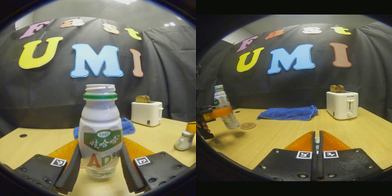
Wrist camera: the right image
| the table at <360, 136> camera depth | 20.0 centimetres |
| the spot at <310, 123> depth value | 37.9 centimetres |
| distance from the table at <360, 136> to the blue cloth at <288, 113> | 40.2 centimetres |
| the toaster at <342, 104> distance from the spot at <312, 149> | 35.6 centimetres |
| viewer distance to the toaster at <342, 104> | 35.3 centimetres |
